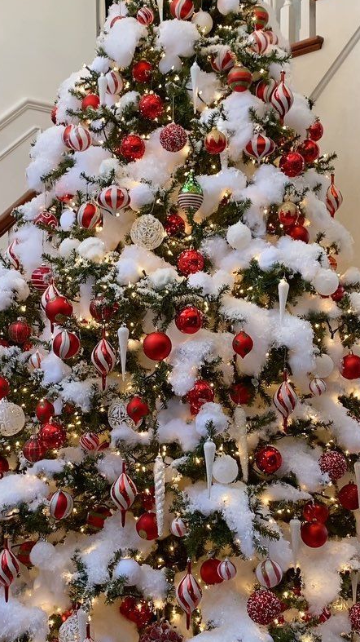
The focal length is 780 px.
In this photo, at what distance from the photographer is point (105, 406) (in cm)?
219

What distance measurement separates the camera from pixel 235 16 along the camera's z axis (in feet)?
7.94

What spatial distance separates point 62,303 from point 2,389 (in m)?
0.34

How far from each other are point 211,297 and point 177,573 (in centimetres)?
79

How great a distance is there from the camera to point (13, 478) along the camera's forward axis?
2.15m

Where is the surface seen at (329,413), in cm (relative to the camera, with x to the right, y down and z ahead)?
(43, 26, 221)

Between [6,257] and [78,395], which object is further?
[6,257]

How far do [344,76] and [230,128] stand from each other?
3.28ft

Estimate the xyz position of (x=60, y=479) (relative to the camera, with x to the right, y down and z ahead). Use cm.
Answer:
(-33, 44, 215)

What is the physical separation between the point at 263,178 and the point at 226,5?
0.56m

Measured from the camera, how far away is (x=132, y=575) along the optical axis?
1.97 metres

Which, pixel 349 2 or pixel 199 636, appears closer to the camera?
pixel 199 636

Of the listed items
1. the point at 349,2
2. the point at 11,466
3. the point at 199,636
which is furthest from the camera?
the point at 349,2

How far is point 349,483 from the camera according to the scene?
2.21 meters

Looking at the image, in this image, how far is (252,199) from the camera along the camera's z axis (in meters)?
2.24

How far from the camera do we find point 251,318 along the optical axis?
6.82 ft

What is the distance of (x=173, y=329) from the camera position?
2.16 meters

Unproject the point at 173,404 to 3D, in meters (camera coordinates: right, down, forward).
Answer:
(-0.02, 0.23, 2.16)

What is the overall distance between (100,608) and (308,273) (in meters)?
1.08

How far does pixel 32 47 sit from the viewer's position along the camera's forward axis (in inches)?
169

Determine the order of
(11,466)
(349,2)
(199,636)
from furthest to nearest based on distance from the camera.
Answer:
(349,2), (11,466), (199,636)

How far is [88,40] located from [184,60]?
7.88 feet

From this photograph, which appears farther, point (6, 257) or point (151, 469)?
point (6, 257)
